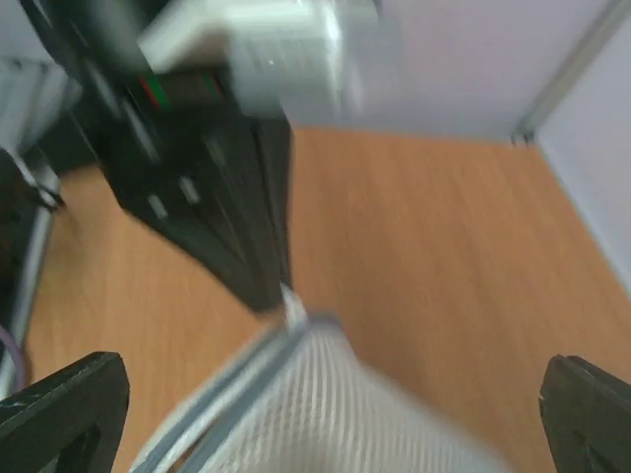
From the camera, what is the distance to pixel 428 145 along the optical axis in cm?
66.9

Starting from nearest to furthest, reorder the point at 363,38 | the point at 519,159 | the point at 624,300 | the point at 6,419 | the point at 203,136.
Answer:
the point at 6,419 → the point at 363,38 → the point at 203,136 → the point at 624,300 → the point at 519,159

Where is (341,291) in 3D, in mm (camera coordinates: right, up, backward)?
(28, -59, -492)

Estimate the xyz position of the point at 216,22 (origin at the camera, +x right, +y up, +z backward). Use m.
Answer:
(-0.028, 0.061, -0.127)

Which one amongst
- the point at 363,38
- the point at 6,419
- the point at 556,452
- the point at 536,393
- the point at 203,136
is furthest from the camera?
the point at 536,393

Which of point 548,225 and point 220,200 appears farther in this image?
point 548,225

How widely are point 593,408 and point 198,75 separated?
0.462ft

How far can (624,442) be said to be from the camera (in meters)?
0.07

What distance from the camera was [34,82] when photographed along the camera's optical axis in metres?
0.57

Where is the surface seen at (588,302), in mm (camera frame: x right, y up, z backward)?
(340, -83, -552)

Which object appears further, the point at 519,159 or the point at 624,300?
the point at 519,159

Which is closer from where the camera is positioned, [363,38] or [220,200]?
[363,38]

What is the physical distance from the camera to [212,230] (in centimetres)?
18.4

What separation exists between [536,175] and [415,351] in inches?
15.08

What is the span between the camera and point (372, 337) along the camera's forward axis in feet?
1.53

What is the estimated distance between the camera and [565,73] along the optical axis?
0.66 m

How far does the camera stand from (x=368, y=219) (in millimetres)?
560

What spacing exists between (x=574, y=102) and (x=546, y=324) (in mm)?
362

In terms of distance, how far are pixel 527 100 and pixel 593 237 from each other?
0.24 meters

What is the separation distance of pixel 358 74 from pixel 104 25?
0.08 m

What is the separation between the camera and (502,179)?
0.66m

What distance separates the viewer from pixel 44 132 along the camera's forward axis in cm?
15.6

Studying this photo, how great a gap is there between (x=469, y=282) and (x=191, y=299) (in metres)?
0.32
